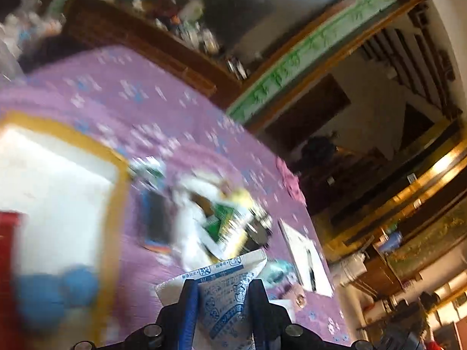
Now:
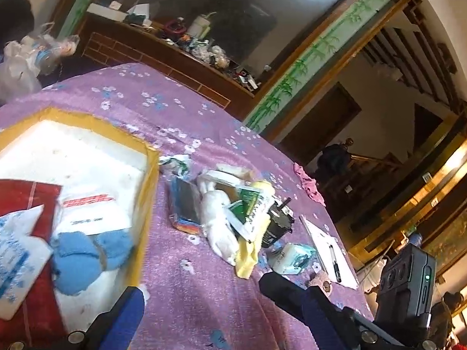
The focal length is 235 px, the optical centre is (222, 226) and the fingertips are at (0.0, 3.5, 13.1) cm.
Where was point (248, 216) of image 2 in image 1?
[222, 234]
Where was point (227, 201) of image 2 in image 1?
[201, 215]
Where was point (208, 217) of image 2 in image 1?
[180, 236]
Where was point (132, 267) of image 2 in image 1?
[98, 301]
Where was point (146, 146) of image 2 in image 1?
[115, 155]
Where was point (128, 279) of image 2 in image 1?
[94, 315]
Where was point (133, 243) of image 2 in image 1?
[99, 273]
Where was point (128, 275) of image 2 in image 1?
[94, 310]
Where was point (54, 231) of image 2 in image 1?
[18, 268]
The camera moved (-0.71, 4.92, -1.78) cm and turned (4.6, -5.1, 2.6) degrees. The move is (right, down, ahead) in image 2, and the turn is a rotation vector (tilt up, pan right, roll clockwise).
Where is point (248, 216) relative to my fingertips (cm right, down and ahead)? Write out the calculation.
Match in image 1: (222, 234)
Lens distortion: small
With the camera's turn undone = (222, 234) rotated by (-4.6, 5.1, -2.6) degrees = (244, 253)
Disparity in y = 253 − 216 = 37 px
Pixels from centre = 253 − 226 = 27 px
Depth = (focal length × move down − pixels from centre × move ahead) ÷ disparity = (235 × 4.92 − 27 × (-1.78)) ÷ 37 = (1156.2 − (-48.06)) ÷ 37 = 1204.26 ÷ 37 = 32.5 cm
Right of the camera = (x − centre x) × depth ÷ focal length = (248 − 222) × 32.5 ÷ 235 = 3.6 cm
Down from the camera = (y − centre y) × depth ÷ focal length = (216 − 226) × 32.5 ÷ 235 = -1.4 cm
Offset = (right, down, depth) − fingertips = (3.6, -1.4, 32.5) − (0.0, 3.5, 13.1) = (3.6, -4.9, 19.4) cm
Between the fingers? no
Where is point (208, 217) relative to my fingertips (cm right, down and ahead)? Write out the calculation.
Match in image 1: (180, 236)
Lens distortion: small
With the camera's turn undone = (180, 236) rotated by (-4.6, 5.1, -2.6) degrees = (202, 256)
Disparity in y = 256 − 217 = 39 px
Pixels from centre = 256 − 226 = 30 px
Depth = (focal length × move down − pixels from centre × move ahead) ÷ disparity = (235 × 4.92 − 30 × (-1.78)) ÷ 39 = (1156.2 − (-53.4)) ÷ 39 = 1209.6 ÷ 39 = 31.0 cm
Right of the camera = (x − centre x) × depth ÷ focal length = (208 − 222) × 31.0 ÷ 235 = -1.8 cm
Down from the camera = (y − centre y) × depth ÷ focal length = (217 − 226) × 31.0 ÷ 235 = -1.2 cm
Offset = (right, down, depth) − fingertips = (-1.8, -1.2, 31.0) − (0.0, 3.5, 13.1) = (-1.8, -4.7, 17.9) cm
Between the fingers? no
